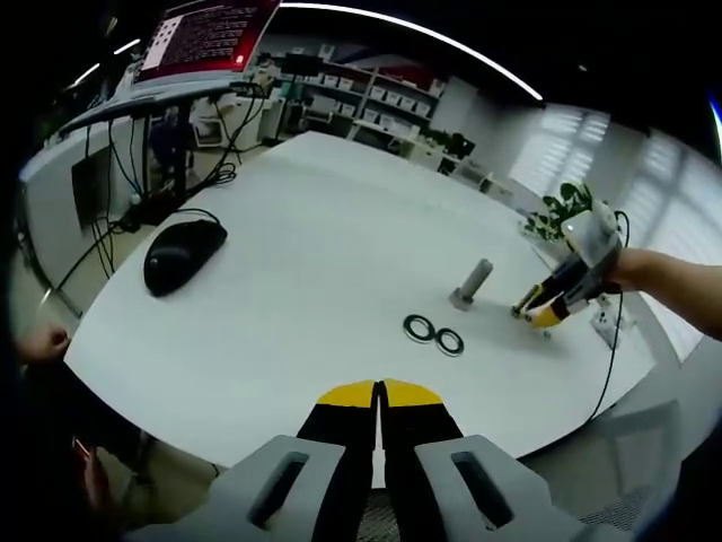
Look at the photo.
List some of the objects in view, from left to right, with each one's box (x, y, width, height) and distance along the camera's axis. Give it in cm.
- black computer mouse: [143, 220, 85, 77], 17.4 cm
- shelving unit: [297, 61, 143, 64], 391.3 cm
- white storage box: [341, 104, 14, 13], 433.3 cm
- white storage box: [429, 79, 17, 18], 392.5 cm
- green potted plant: [523, 183, 70, 74], 73.7 cm

